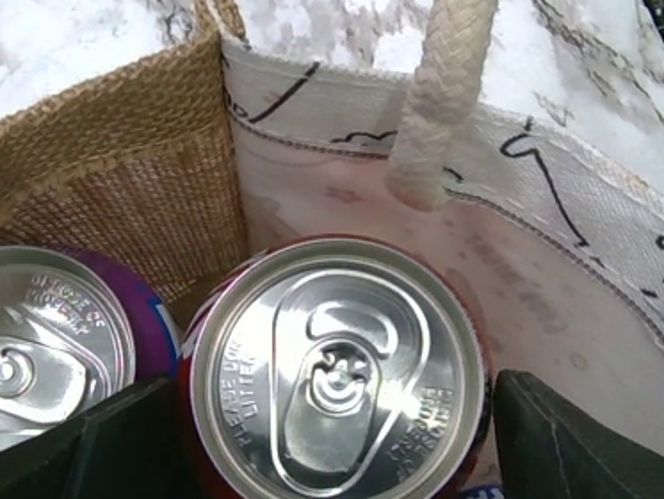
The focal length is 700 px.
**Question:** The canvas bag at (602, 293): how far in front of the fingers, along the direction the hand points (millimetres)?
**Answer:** About 15 mm

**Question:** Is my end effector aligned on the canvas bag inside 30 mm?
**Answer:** No

